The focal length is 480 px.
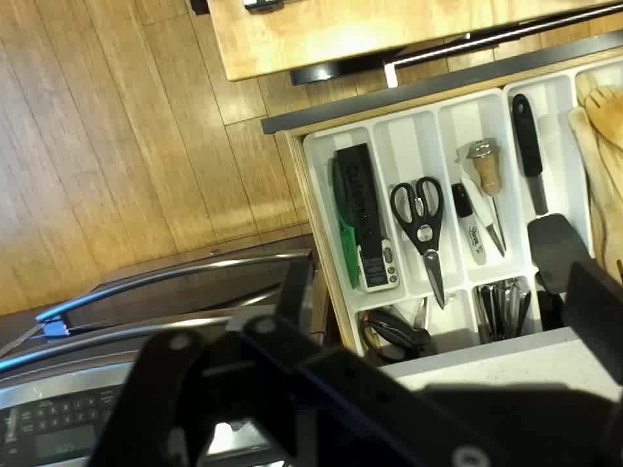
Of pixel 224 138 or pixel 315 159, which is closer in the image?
pixel 315 159

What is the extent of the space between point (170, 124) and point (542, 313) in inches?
47.07

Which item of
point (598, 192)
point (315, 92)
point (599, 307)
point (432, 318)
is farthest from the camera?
point (315, 92)

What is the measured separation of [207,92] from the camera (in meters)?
1.46

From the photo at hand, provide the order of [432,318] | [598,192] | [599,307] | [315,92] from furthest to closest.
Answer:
[315,92] > [432,318] > [598,192] > [599,307]

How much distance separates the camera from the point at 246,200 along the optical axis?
153.0 centimetres

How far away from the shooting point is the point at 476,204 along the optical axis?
2.302ft

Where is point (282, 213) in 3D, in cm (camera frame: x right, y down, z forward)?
(-9.1, -6.5, 153.0)

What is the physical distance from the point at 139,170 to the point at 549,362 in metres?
1.31

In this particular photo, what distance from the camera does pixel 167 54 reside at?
1436 mm

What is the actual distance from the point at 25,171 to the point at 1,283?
15.82 inches

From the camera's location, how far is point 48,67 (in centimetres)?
147.8

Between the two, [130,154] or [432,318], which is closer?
[432,318]

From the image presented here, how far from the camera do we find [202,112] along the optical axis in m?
1.47

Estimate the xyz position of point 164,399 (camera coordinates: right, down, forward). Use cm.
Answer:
(-2.8, 3.2, 9.4)

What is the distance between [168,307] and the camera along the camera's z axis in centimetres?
133.3

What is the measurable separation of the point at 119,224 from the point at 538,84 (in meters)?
1.33

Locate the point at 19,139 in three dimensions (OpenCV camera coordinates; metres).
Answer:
(-0.899, -0.292, 1.544)

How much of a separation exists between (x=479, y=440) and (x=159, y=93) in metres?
1.54

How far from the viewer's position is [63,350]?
3.071ft

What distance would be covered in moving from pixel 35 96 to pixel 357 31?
4.042 feet

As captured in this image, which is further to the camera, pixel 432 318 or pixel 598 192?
pixel 432 318

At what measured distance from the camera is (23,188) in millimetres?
1583
